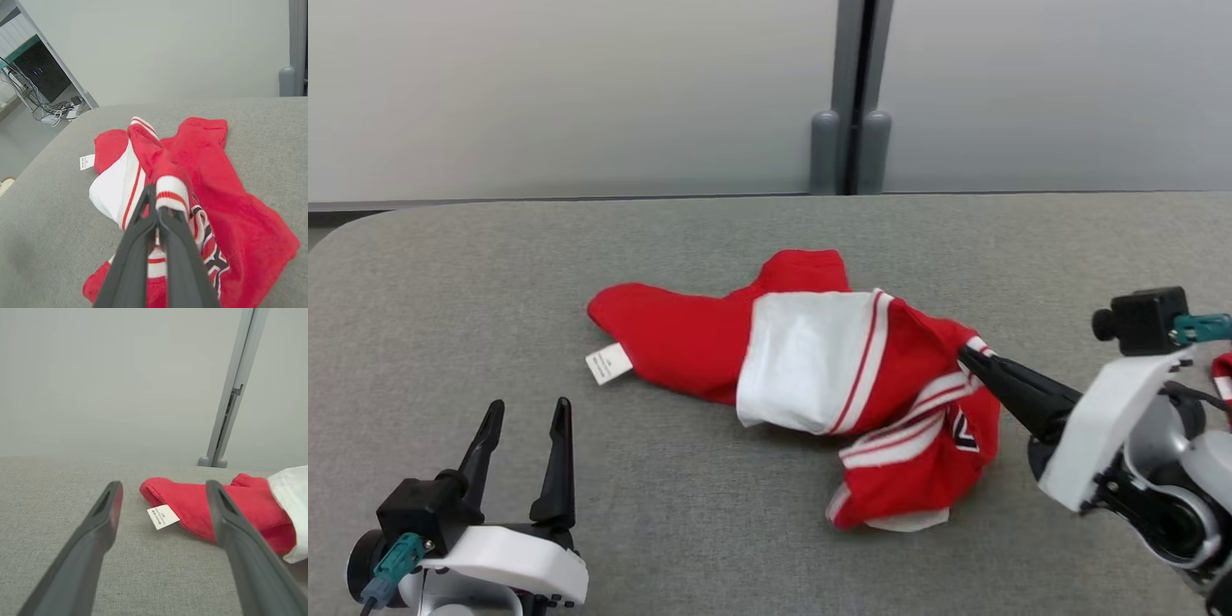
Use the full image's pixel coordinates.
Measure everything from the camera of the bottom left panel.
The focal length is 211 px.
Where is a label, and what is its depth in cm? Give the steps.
Location: (162, 516)
Edge pixels: (151, 520), (173, 511)
Apparent size = √((173 − 151)² + (520 − 511)²) = 24 px
Physical size ≈ 2.8 cm
Depth = focal length × physical size ÷ apparent size = 211 × 2.8 ÷ 24 = 24.6 cm
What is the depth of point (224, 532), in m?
0.080
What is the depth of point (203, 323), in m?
0.580
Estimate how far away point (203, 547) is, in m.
0.241
